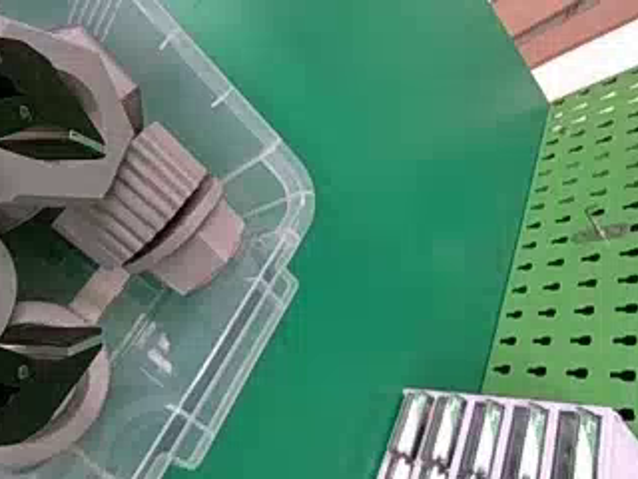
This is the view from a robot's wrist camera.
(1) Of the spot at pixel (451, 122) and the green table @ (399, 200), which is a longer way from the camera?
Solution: The spot at pixel (451, 122)
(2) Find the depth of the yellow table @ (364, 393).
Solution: I'd need a view that shows the yellow table, and this one doesn't.
